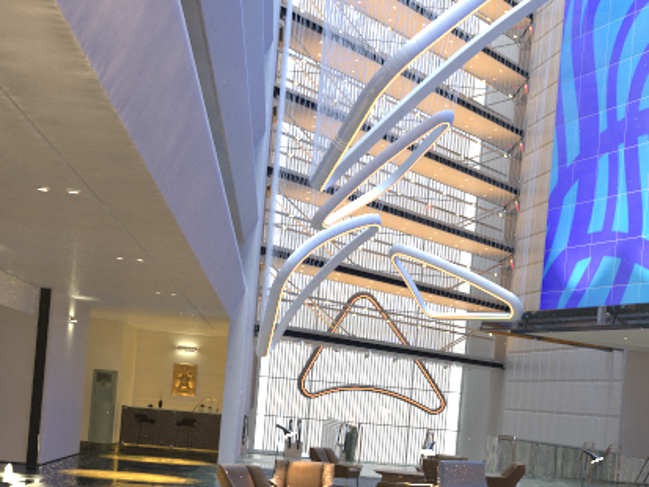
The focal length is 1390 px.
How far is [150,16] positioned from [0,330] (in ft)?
63.6

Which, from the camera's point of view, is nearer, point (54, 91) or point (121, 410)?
point (54, 91)

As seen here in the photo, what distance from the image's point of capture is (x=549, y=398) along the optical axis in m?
54.5

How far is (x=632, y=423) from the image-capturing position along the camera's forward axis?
1845 inches

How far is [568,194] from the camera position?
41.9m

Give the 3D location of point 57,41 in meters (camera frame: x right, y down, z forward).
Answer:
(-1.39, -1.04, 7.42)

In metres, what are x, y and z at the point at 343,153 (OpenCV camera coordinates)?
(0.37, -1.74, 27.60)

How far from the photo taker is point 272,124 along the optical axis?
4952 cm

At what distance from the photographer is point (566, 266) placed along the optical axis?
136 ft

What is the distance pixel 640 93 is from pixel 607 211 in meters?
3.35

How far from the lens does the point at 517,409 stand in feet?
192

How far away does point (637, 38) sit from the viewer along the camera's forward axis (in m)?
39.3

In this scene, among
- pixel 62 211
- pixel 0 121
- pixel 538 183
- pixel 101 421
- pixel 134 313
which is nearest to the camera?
pixel 0 121

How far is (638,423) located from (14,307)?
27.6m

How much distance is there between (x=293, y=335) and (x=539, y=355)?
13.8 m

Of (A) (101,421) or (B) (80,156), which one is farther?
(A) (101,421)

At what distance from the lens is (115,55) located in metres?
8.34

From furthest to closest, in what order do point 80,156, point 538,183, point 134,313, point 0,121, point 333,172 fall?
1. point 538,183
2. point 134,313
3. point 333,172
4. point 80,156
5. point 0,121

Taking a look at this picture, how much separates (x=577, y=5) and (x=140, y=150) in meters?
34.0

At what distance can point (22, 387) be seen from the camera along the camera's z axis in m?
26.9

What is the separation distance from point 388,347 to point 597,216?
47.2 feet

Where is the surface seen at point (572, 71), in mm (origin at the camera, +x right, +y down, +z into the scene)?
(7460, -5114, 42581)
